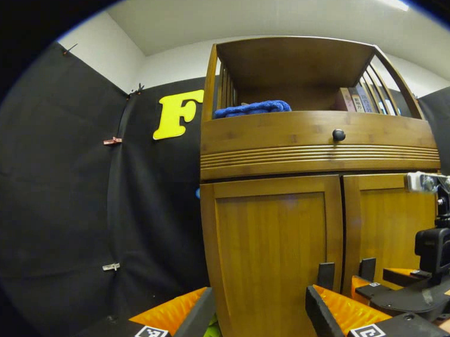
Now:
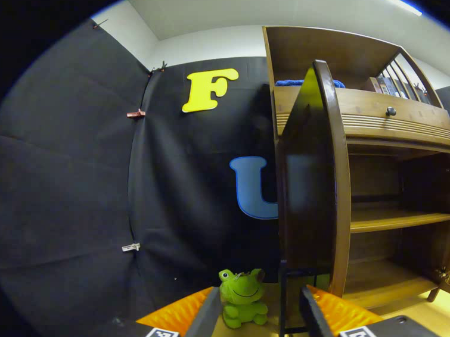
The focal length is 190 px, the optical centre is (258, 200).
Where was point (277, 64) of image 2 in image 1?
[237, 83]
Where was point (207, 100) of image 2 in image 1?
[176, 126]
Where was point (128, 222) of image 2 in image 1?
[108, 245]
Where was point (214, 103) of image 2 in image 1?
[182, 130]
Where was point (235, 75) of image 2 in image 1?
[204, 97]
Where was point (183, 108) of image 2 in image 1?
[154, 135]
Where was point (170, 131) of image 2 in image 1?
[143, 159]
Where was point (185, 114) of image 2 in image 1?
[155, 141]
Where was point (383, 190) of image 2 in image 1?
hidden
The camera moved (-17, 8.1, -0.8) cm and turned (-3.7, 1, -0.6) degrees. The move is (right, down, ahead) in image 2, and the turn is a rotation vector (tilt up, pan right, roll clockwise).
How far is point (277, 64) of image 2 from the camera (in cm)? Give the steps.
Same point in image 1: (237, 83)
Lens distortion: too large to triangulate
Estimated depth: about 69.7 cm
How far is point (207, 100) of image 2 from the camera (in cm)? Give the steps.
Same point in image 1: (176, 126)
Lens distortion: too large to triangulate
Estimated depth: about 81.2 cm
